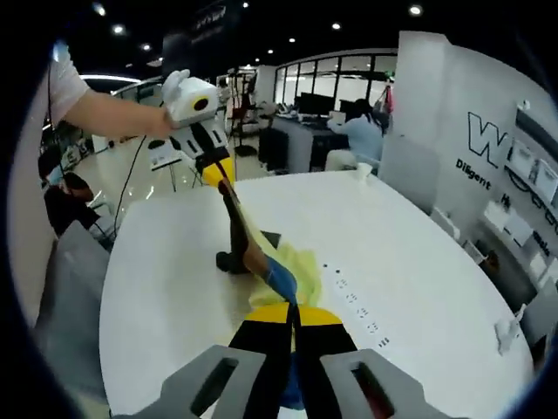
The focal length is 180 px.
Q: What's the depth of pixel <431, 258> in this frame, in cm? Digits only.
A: 46.1
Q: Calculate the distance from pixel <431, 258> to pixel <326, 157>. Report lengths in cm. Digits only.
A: 192.4
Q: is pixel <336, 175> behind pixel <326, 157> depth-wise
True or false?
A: false
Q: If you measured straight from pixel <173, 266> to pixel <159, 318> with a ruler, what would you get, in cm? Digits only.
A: 13.6
